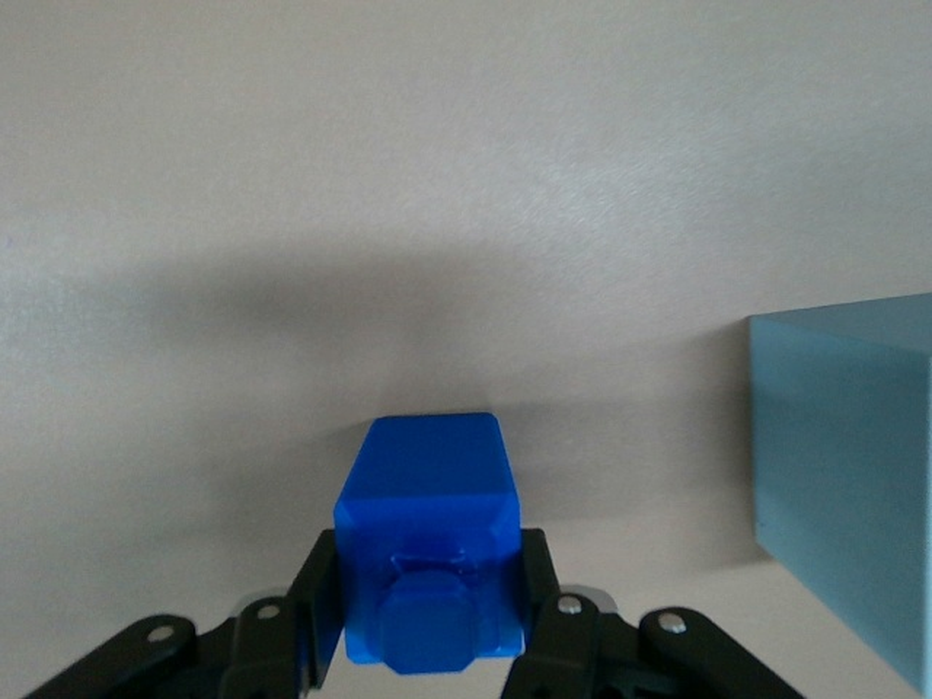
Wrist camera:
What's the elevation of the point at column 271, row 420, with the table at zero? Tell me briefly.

Relative to the table, the height of the point at column 271, row 420 is 0.0 cm.

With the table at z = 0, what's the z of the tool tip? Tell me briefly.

To bring its tips level with the table, the hand must descend 5.4 cm.

